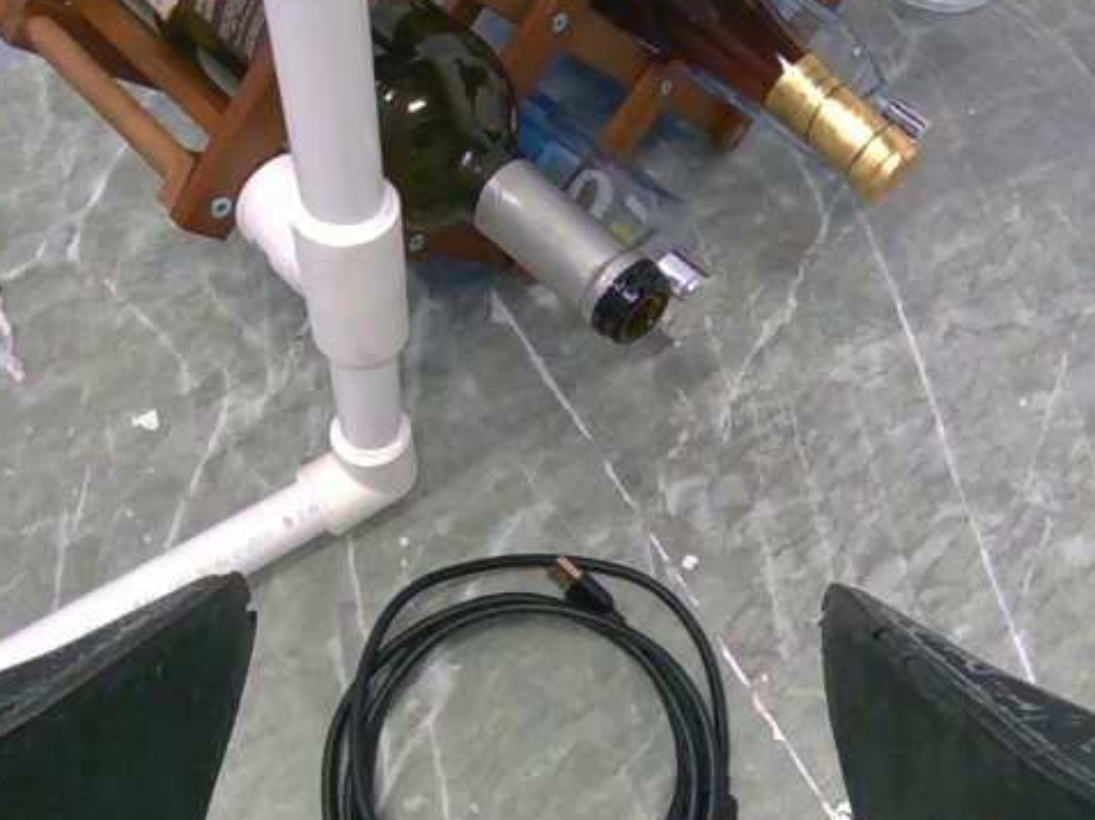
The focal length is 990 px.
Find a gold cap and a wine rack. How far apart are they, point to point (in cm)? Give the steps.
Gold cap: at (816, 104), depth ≈ 40.6 cm
Wine rack: at (58, 17), depth ≈ 35.6 cm
Difference in the image plane ≈ 28.7 cm
Depth difference = 40.6 - 35.6 = 5.0 cm
Total distance = √(difference in the image plane² + depth difference²) = √(28.7² + 5.0²) = 29.1 cm
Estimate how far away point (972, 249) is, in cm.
55.6
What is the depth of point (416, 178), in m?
0.34
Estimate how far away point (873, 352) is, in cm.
51.4
